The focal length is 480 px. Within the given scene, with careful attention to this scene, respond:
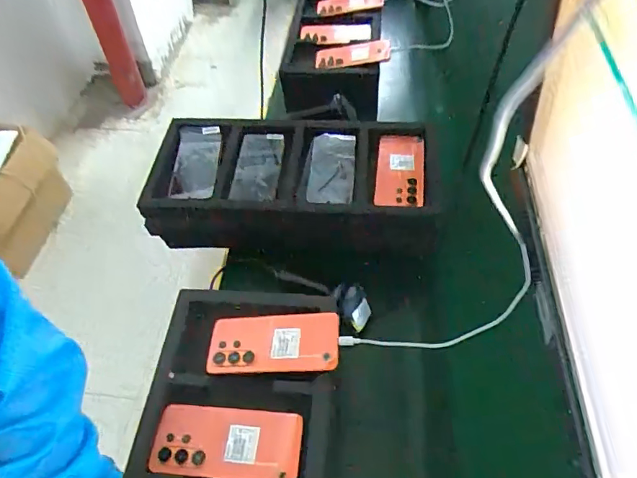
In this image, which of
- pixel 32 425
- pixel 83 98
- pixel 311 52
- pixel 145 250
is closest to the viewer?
pixel 32 425

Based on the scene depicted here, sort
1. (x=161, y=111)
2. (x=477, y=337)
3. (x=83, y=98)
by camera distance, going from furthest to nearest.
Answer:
(x=161, y=111) → (x=83, y=98) → (x=477, y=337)

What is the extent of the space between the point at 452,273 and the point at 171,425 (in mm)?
470

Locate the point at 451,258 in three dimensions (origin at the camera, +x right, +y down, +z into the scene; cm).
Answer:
(21.3, 3.2, 76.5)

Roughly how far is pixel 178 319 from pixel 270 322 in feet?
0.411

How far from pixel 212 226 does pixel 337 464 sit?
41.9 cm

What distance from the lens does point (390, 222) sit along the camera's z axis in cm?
75.7

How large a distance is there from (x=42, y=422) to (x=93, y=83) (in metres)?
2.009

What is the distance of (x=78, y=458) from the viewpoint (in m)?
0.379

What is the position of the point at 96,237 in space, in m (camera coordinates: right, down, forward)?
(-0.838, -0.004, 1.803)

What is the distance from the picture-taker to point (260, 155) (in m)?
0.829

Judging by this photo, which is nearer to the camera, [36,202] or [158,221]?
[158,221]

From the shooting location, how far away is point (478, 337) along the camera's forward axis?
0.519m

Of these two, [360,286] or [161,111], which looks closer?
[360,286]

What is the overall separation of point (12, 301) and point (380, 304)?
1.798ft

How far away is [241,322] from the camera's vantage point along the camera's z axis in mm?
636

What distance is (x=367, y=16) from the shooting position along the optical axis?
120.6 centimetres

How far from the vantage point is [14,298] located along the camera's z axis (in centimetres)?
38.9

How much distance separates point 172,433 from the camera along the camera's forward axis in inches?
21.94

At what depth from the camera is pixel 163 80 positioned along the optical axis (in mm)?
2259

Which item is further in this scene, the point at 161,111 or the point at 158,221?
the point at 161,111

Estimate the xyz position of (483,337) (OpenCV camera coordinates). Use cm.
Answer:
(17.8, 10.6, 51.4)

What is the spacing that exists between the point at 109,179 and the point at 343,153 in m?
1.284
